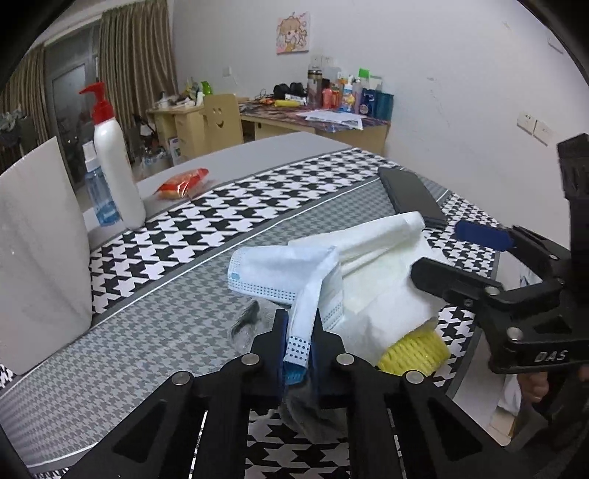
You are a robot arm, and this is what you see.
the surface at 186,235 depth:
0.234 metres
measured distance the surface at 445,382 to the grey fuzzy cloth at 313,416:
0.108 metres
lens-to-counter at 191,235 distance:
0.234 metres
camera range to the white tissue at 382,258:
0.138 metres
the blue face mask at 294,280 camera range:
0.144 metres
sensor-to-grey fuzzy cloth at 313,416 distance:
0.100 metres
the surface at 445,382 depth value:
0.125 metres
